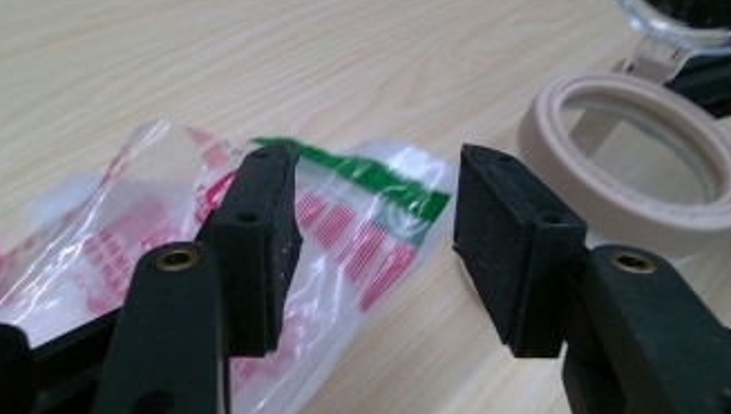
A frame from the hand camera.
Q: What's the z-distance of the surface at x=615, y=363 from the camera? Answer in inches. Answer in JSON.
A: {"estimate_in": 2.5}
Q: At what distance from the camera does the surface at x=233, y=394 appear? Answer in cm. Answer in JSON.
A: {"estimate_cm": 13.9}
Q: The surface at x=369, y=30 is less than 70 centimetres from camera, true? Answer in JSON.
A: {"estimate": true}
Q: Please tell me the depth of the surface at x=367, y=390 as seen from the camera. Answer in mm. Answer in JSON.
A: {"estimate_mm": 197}
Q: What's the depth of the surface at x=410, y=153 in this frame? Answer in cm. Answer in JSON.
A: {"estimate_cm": 17.5}
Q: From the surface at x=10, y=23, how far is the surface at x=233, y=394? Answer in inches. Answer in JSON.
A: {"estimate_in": 11.6}
